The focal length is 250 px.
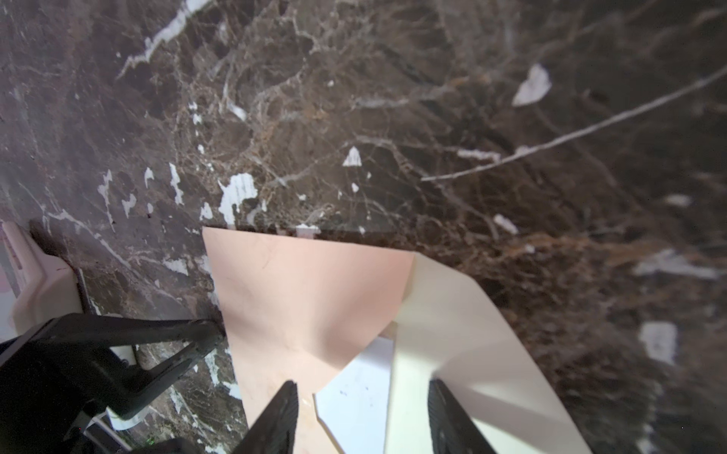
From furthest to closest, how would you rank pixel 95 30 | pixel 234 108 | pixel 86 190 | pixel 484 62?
pixel 86 190 → pixel 95 30 → pixel 234 108 → pixel 484 62

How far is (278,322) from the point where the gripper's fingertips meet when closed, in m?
0.050

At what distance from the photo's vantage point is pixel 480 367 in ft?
0.280

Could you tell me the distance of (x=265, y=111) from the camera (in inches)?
3.84

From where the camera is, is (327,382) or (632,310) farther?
(327,382)

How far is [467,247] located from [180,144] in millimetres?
136

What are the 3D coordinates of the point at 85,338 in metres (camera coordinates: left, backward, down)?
(0.137, -0.126, 0.051)

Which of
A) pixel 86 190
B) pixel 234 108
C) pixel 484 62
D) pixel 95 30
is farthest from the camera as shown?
pixel 86 190

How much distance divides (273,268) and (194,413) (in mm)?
175

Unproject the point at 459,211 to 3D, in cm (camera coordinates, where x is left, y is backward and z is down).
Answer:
(-3.0, -7.7, -0.5)

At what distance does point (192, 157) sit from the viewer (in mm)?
122

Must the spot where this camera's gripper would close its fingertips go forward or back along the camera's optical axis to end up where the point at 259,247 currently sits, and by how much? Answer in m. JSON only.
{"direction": "forward", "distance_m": 0.021}

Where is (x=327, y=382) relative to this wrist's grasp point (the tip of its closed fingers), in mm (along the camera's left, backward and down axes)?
(15, -25, 17)

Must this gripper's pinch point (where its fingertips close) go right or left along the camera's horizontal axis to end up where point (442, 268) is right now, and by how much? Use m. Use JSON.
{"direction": "right", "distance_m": 0.027}

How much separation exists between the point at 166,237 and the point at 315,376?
0.115 m

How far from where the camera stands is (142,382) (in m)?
0.151

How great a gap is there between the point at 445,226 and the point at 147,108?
15.2 cm

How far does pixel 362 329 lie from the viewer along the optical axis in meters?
0.101

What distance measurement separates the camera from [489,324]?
0.081 m

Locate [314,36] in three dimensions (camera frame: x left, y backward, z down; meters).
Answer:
(0.015, -0.082, -0.058)

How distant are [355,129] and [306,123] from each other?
2.0 centimetres

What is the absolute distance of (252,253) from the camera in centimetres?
11.9

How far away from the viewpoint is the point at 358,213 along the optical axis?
0.302 ft

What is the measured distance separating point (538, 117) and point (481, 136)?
13 millimetres

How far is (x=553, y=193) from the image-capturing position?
0.066m

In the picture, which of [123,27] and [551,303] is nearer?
[551,303]
